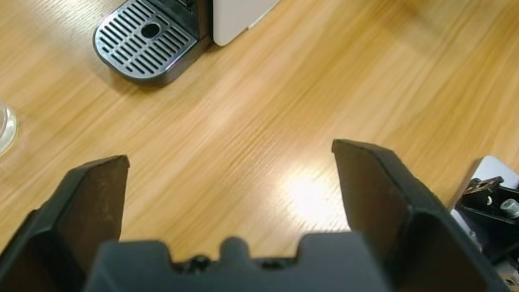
**Question:** Does a 5 cm opening suffice to grasp the drip tray across its width? Answer yes or no.
**Answer:** No.

**Question:** how far away is the drip tray from the camera in this shot
**Answer:** 27.9 cm or so.

